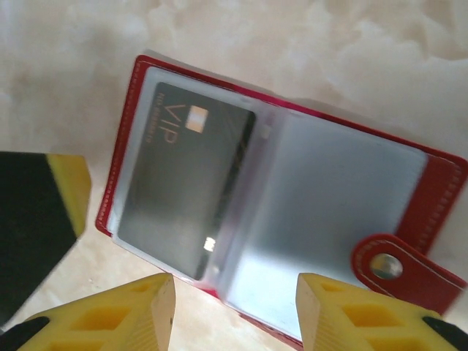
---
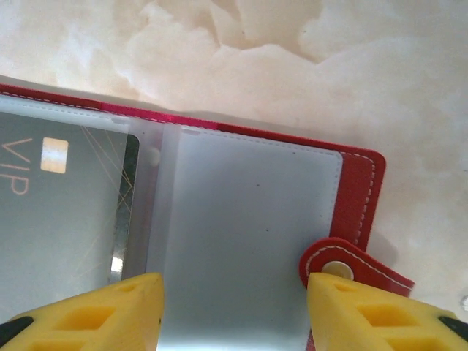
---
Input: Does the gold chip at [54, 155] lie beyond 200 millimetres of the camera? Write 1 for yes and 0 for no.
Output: 0
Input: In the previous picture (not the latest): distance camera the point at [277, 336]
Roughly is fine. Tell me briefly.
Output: I'd say 139 millimetres.
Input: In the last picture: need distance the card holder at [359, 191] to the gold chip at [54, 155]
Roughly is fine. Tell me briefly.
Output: 106 millimetres
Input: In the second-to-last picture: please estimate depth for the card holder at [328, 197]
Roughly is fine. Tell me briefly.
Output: Approximately 120 millimetres.
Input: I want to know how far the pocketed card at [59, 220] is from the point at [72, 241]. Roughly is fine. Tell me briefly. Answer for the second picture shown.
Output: About 9 millimetres.
